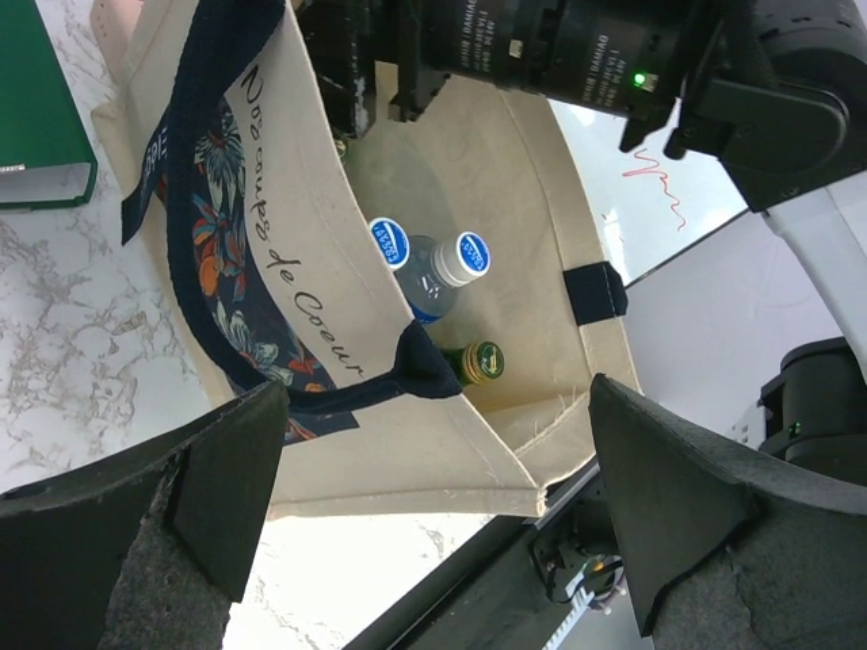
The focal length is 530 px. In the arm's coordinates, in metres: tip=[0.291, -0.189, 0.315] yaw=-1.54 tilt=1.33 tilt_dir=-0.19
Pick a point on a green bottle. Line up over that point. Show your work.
Green bottle: at (477, 364)
Spot straight below the gripper: (154, 474)
Offset right in the picture: about 0.137 m
Offset up in the picture: about 0.063 m
Picture right, in the arm's axes = (cos(yaw), sin(yaw)) = (cos(-1.54), sin(-1.54)) = (0.031, -1.000)
Picture up, in the arm's axes = (-sin(yaw), cos(yaw)) = (1.000, 0.031)
Move = offset right * picture right + offset up * picture up = 0.137 * (0.031, -1.000) + 0.063 * (1.000, 0.031) = (0.067, -0.135) m
New position = tip + move = (0.291, -0.189) + (0.067, -0.135) = (0.358, -0.324) m
Length of the move = sqrt(0.067^2 + (-0.135)^2) = 0.151 m
Lined up already (within 0.02 m)? 0.151 >= 0.02, so no
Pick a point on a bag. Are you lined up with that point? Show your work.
Bag: at (287, 291)
Spot straight below the gripper: (154, 474)
Offset right in the picture: about 0.008 m
Offset up in the picture: about 0.079 m
Picture right, in the arm's axes = (cos(yaw), sin(yaw)) = (cos(-1.54), sin(-1.54)) = (0.031, -1.000)
Picture up, in the arm's axes = (-sin(yaw), cos(yaw)) = (1.000, 0.031)
Move = offset right * picture right + offset up * picture up = 0.008 * (0.031, -1.000) + 0.079 * (1.000, 0.031) = (0.079, -0.006) m
New position = tip + move = (0.291, -0.189) + (0.079, -0.006) = (0.370, -0.195) m
Length of the move = sqrt(0.079^2 + (-0.006)^2) = 0.079 m
Lined up (within 0.02 m)? 0.079 >= 0.02, so no
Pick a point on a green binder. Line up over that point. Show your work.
Green binder: at (46, 155)
Spot straight below the gripper: (154, 474)
Offset right in the picture: about -0.106 m
Offset up in the picture: about 0.167 m
Picture right, in the arm's axes = (cos(yaw), sin(yaw)) = (cos(-1.54), sin(-1.54)) = (0.031, -1.000)
Picture up, in the arm's axes = (-sin(yaw), cos(yaw)) = (1.000, 0.031)
Move = offset right * picture right + offset up * picture up = -0.106 * (0.031, -1.000) + 0.167 * (1.000, 0.031) = (0.164, 0.111) m
New position = tip + move = (0.291, -0.189) + (0.164, 0.111) = (0.455, -0.078) m
Length of the move = sqrt(0.164^2 + 0.111^2) = 0.198 m
Lined up already (within 0.02 m)? 0.198 >= 0.02, so no
